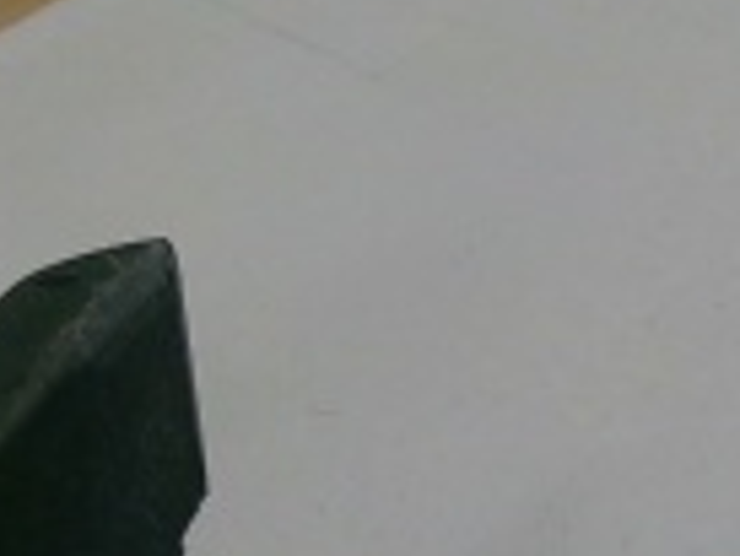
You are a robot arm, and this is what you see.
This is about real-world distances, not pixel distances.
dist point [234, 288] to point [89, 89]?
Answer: 12.6 cm or so.
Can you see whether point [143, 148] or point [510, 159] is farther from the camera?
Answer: That would be point [143, 148].
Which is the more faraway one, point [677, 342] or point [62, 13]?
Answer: My answer is point [62, 13].
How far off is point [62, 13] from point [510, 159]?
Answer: About 20.5 cm apart.
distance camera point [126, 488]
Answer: Somewhere near 9.4 cm.
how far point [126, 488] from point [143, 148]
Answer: Roughly 24.5 cm.
